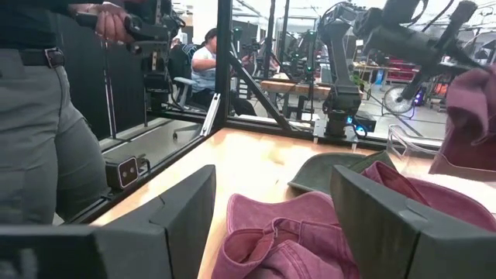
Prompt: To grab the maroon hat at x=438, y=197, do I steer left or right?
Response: right

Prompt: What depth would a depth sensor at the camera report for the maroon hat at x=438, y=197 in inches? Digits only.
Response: 15.7

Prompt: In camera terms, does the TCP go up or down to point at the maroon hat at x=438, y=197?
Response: down

